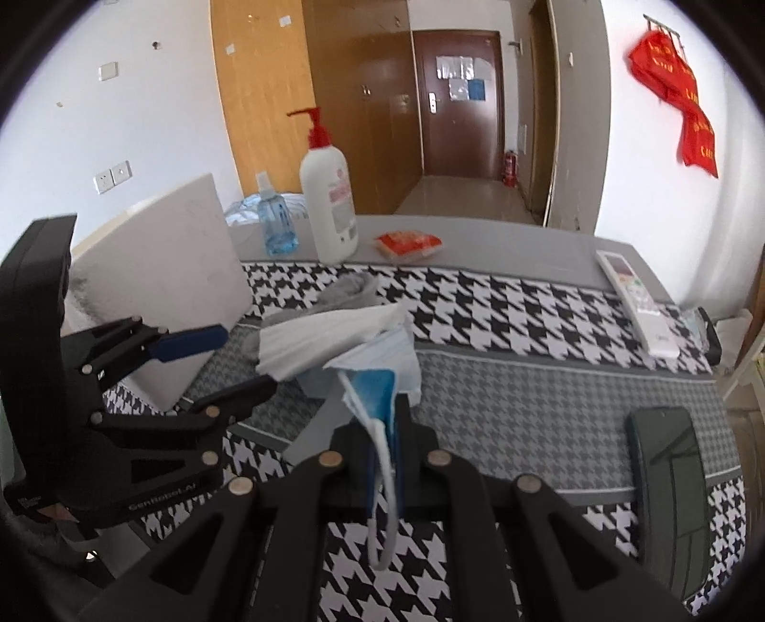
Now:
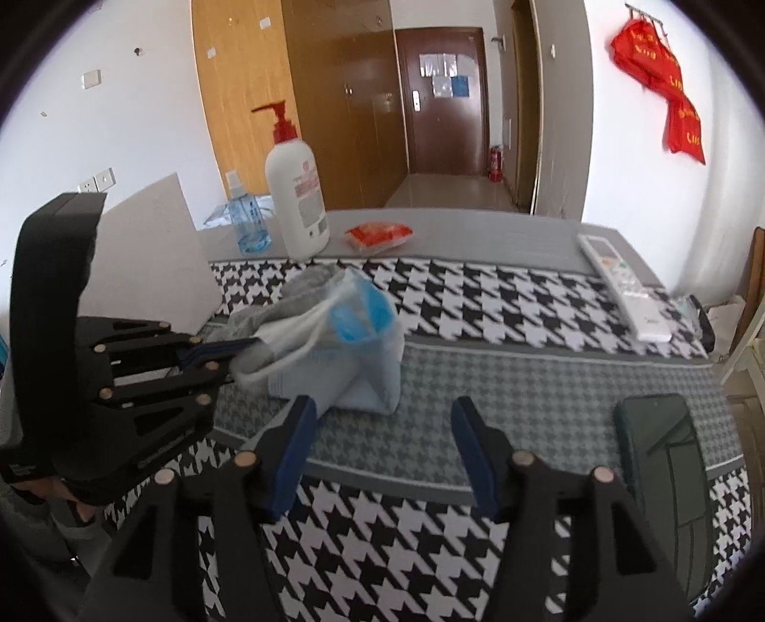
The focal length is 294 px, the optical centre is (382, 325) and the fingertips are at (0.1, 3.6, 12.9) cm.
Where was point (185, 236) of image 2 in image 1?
[218, 236]
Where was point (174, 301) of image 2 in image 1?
[205, 300]
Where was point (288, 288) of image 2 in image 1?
[325, 295]
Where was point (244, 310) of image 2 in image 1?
[278, 314]
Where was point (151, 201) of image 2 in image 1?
[185, 201]
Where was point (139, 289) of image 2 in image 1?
[172, 290]
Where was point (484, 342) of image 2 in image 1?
[512, 353]
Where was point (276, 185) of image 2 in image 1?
[311, 190]
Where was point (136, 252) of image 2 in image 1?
[170, 253]
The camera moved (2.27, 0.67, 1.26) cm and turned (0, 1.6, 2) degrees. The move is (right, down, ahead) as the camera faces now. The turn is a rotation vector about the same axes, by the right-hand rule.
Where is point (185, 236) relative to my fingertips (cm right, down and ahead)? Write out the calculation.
Match in image 1: (218, 236)
Lens distortion: too large to triangulate
Estimated depth ≈ 23.0 cm
Right of the camera ≈ -19.3 cm
Down from the camera ≈ -8.8 cm
From the fingertips = (right, down, depth) − fingertips = (-19.3, -8.8, 23.0) − (0.1, 3.6, 12.9) = (-19.4, -12.4, 10.1) cm
Would the fingertips close on that exact spot? no
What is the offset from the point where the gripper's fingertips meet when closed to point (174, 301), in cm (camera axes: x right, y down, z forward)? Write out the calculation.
Match in image 1: (205, 300)
Lens distortion: too large to triangulate
Estimated depth ≈ 22.9 cm
Right of the camera ≈ -20.0 cm
Down from the camera ≈ -2.4 cm
From the fingertips = (right, down, depth) − fingertips = (-20.0, -2.4, 22.9) − (0.1, 3.6, 12.9) = (-20.1, -6.0, 10.0) cm
Would the fingertips close on that exact spot? no
